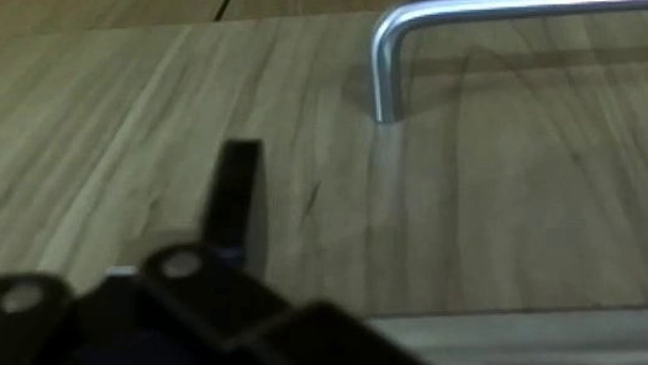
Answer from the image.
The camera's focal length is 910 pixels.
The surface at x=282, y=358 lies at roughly 0.094 m from the camera.
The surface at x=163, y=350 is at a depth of 0.117 m.
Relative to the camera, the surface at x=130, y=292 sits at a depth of 0.119 m.
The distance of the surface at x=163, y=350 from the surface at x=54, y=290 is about 0.015 m.
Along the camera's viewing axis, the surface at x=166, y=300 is 0.112 m out.
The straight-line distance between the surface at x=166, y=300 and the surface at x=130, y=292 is 0.009 m.
